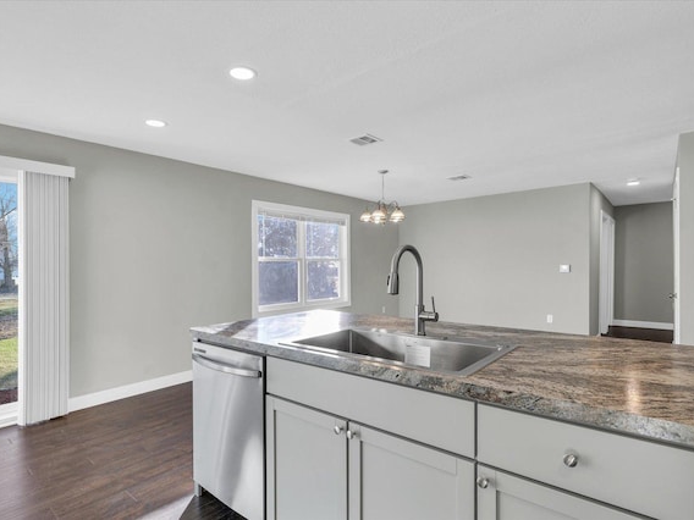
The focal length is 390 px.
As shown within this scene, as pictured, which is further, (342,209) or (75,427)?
(342,209)

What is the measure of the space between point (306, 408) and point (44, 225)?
2.99 meters

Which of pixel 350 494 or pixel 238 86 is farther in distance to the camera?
pixel 238 86

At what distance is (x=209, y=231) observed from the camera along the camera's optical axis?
14.8 feet

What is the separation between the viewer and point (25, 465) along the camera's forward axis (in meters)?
2.50

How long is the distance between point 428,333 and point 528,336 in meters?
0.47

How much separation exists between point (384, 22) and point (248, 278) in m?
3.66

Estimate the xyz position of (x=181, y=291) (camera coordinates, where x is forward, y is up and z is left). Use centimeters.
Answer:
(423, -34, 180)

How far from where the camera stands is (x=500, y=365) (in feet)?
4.51

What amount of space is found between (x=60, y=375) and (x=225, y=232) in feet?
7.07

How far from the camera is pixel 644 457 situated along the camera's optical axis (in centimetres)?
93

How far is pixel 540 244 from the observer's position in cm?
600

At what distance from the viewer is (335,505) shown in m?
1.51

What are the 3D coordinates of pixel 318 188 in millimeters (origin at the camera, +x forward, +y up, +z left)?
(5894, 1076, 435)

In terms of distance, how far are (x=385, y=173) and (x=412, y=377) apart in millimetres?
3884

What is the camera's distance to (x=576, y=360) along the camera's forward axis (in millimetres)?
1450

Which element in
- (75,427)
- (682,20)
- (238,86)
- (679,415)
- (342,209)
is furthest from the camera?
(342,209)

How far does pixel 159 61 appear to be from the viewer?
2.14m

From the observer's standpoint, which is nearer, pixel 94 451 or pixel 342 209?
pixel 94 451

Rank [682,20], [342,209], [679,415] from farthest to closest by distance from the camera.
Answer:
1. [342,209]
2. [682,20]
3. [679,415]

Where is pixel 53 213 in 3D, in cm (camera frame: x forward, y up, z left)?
(326, 40, 249)

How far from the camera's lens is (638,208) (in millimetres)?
7896

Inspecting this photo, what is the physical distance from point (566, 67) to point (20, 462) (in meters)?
4.21
